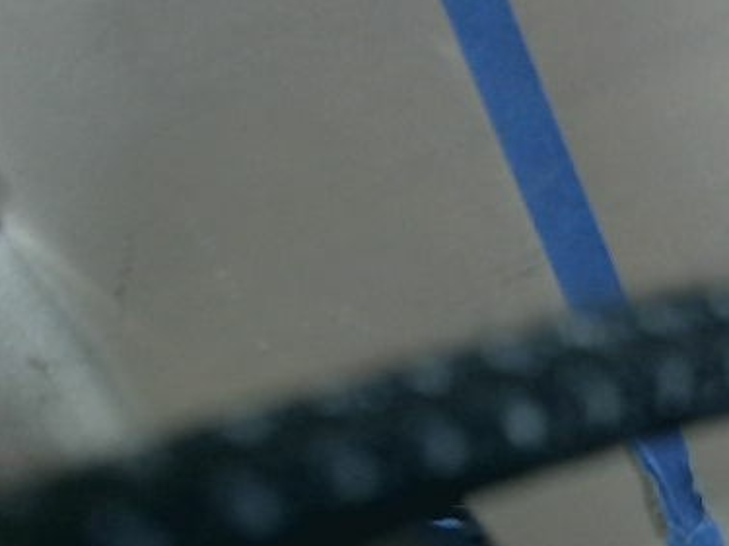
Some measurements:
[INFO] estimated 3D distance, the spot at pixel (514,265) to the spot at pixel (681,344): 1.3 inches
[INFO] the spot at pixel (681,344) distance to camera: 6.2 inches
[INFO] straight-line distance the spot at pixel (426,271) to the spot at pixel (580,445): 1.6 inches
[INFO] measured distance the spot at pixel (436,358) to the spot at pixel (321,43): 2.1 inches
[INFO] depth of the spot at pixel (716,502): 6.4 inches
